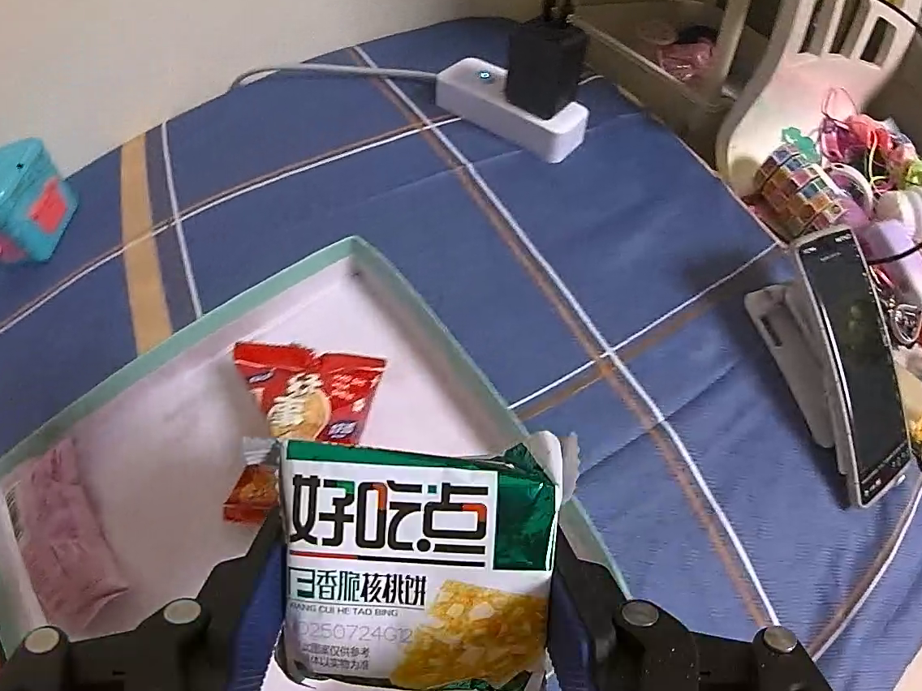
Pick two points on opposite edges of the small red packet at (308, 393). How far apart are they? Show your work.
Physical size: about 5.4 cm
Edge pixels: (249, 388), (371, 399)
Apparent size = sqrt((371 - 249)^2 + (399 - 388)^2) = 122 px
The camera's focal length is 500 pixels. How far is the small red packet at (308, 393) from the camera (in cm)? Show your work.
Distance from the camera = focal length * physical size / apparent size = 500 * 5.4 / 122 = 22.1 cm
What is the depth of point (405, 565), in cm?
9.2
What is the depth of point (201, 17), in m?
0.323
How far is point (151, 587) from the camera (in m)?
0.217
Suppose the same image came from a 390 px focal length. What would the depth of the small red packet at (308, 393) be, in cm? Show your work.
Distance from the camera = focal length * physical size / apparent size = 390 * 5.4 / 122 = 17.3 cm
